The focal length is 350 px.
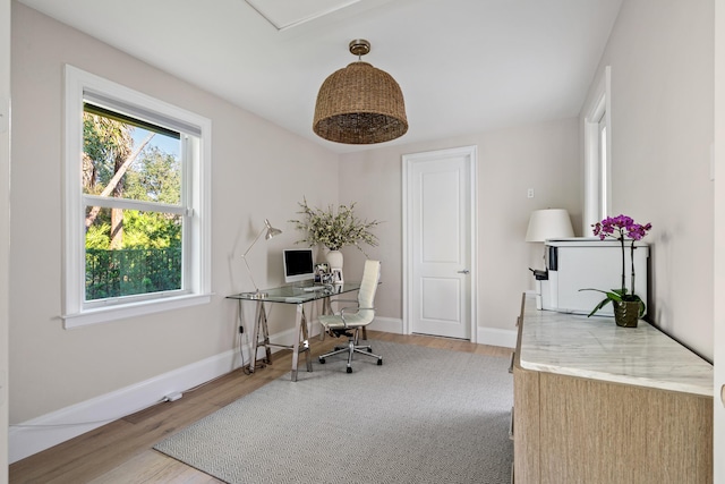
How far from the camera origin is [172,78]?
8.82 ft

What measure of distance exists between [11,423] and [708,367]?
2948mm

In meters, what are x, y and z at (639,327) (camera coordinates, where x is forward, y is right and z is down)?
(1.39, 1.10, 0.34)

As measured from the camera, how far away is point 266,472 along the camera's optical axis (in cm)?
177

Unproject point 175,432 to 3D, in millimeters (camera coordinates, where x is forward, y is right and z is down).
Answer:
(2133, -1140, 1157)

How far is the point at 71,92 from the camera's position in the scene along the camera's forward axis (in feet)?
6.82

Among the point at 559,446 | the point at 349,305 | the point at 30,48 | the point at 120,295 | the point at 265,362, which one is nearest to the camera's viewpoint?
the point at 559,446

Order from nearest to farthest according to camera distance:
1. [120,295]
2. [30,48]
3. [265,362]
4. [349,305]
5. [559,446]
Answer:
1. [559,446]
2. [30,48]
3. [120,295]
4. [265,362]
5. [349,305]

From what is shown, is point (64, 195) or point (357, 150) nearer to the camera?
point (64, 195)

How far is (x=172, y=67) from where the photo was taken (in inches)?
100

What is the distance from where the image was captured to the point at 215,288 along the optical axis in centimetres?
303

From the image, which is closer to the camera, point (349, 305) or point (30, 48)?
point (30, 48)

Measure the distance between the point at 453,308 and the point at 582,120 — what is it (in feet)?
7.65

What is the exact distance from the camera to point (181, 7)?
1.90 meters

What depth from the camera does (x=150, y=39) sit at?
7.18 ft

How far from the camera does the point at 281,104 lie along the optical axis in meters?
3.21

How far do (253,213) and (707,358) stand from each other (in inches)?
127

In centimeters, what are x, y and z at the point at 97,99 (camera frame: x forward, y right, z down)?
(223, -169, -91)

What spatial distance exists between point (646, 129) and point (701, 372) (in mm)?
1067

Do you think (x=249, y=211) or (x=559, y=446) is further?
(x=249, y=211)

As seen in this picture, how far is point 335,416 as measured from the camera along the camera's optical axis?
2.33 m

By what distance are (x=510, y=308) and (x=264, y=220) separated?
278 centimetres

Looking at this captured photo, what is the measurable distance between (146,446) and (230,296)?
1.31 m
